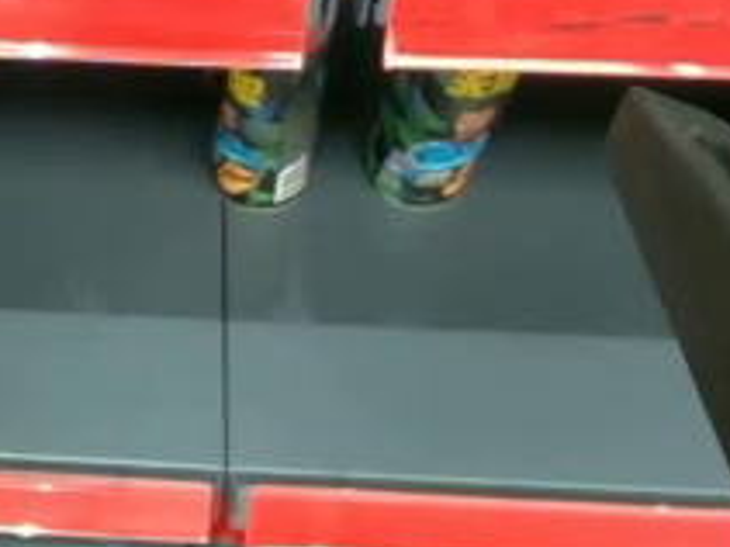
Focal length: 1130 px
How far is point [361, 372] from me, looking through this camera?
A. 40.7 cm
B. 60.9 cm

B

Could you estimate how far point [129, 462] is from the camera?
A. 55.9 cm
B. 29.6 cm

A

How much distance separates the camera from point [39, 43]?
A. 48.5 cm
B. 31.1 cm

B

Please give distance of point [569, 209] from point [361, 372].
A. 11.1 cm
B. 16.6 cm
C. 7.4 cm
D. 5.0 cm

B

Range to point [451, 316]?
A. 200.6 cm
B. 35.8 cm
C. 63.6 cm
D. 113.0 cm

C

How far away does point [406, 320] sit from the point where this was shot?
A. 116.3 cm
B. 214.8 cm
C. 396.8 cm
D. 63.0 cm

D

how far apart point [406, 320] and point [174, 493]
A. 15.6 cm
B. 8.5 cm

A

